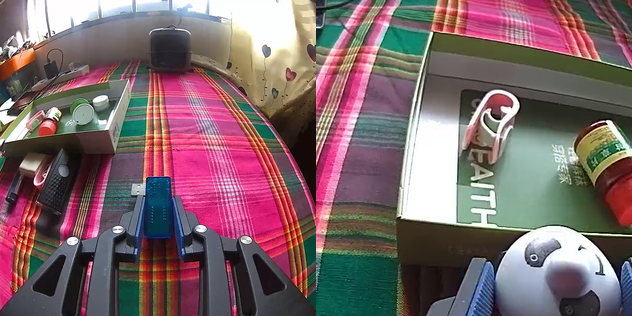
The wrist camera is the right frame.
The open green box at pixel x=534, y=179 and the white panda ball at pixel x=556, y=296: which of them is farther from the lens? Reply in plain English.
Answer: The open green box is deeper.
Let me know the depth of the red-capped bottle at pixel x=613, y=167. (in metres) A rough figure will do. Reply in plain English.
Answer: 0.19 metres.
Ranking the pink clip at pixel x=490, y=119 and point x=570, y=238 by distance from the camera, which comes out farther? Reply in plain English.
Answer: The pink clip at pixel x=490, y=119.
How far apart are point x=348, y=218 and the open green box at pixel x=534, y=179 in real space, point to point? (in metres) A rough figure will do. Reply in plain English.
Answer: I get 0.10 metres.
